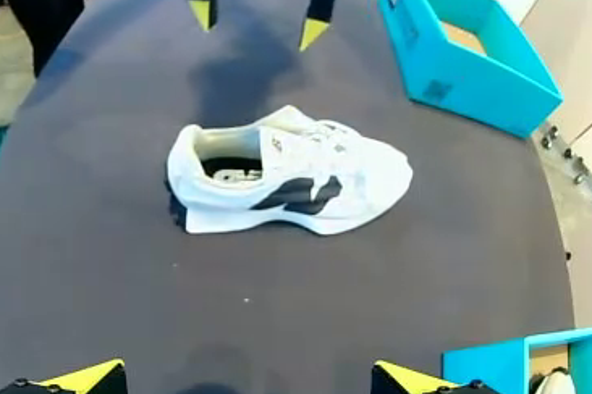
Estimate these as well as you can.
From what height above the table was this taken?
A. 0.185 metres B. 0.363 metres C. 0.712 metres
B.
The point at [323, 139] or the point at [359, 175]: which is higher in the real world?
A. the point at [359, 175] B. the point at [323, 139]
B.
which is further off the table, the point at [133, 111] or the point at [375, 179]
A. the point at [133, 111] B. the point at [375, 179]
B.
